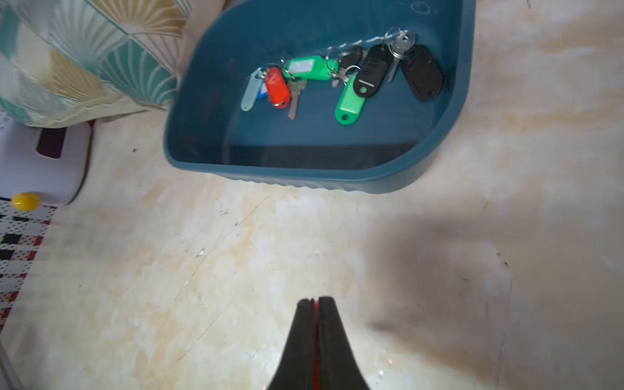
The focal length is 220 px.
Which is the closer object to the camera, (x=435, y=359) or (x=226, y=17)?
(x=435, y=359)

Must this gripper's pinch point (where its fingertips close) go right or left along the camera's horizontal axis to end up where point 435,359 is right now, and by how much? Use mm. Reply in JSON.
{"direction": "right", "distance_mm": 70}

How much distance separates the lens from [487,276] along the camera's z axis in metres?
0.127

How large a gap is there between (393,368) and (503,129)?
0.159 m

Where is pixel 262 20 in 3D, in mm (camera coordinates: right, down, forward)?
(-54, -166, 226)

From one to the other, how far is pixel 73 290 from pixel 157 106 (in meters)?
0.327

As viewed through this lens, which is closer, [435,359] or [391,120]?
[435,359]

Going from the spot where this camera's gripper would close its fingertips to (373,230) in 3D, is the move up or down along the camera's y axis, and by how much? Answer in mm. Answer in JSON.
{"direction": "up", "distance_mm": 24}

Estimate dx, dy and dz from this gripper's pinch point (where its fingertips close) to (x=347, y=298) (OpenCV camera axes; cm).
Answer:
(2.4, 2.1, 6.2)

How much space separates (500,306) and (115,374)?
1.218 feet

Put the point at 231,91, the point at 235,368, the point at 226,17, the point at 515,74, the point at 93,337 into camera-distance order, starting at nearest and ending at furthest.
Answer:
1. the point at 515,74
2. the point at 235,368
3. the point at 226,17
4. the point at 231,91
5. the point at 93,337

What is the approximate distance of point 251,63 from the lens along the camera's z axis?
26.9 centimetres

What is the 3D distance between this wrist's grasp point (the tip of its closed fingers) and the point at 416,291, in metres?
0.080

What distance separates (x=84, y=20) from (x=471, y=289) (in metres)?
0.395

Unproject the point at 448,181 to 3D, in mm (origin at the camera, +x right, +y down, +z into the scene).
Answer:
(92, -6, 150)

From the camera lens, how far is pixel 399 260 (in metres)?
0.149

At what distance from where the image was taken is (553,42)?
144mm

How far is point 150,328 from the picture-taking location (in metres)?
0.239

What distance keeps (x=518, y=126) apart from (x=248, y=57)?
0.880 ft

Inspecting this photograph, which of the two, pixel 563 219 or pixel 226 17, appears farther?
pixel 226 17

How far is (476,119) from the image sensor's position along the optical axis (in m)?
0.152

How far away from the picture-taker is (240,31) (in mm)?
239

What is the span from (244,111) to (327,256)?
192 millimetres

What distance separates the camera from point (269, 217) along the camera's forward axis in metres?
0.208

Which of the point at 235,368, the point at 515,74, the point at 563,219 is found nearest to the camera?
the point at 563,219

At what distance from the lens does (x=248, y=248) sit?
210 millimetres

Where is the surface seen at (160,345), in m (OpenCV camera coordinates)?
(-0.160, 0.149, 0.226)
